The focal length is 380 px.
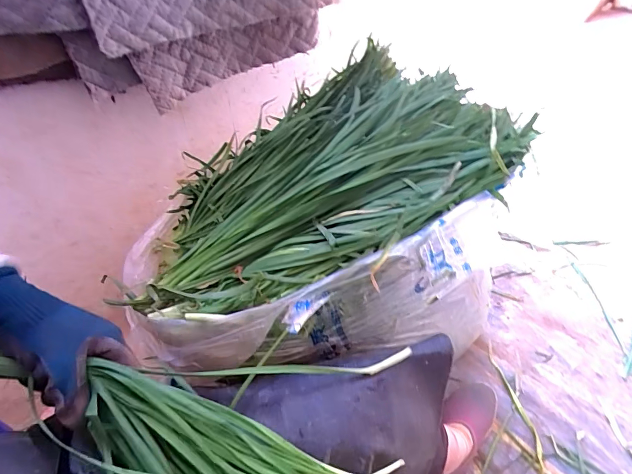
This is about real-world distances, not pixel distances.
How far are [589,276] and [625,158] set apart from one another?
0.476m

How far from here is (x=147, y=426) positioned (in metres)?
0.320

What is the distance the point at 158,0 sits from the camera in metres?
0.639

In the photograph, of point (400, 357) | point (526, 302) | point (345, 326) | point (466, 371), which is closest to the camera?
point (400, 357)

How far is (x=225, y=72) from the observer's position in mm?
769

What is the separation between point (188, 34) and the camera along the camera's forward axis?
70.0 cm

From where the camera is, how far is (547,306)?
2.954ft

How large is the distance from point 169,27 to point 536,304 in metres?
0.982

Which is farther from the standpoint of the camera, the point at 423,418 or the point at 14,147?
the point at 14,147

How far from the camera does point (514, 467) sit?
0.671 m

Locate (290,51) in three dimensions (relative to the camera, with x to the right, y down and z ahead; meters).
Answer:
(-0.052, -0.384, 0.783)

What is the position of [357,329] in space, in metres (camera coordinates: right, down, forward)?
(0.050, 0.109, 0.446)

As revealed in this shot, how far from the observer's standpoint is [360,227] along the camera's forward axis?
42.7 cm

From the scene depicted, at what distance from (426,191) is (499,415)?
54.2 centimetres

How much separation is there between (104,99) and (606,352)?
44.01 inches

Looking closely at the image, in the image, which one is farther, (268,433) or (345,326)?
(345,326)

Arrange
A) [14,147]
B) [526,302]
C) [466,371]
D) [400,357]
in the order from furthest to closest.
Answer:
[526,302], [466,371], [14,147], [400,357]

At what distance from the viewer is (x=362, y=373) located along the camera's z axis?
0.380 metres

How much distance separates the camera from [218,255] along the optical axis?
0.456m

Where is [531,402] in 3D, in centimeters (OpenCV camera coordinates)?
(43.2, 33.1, 74.2)

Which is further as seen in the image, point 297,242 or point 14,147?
point 14,147

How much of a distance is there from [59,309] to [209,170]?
0.364 metres
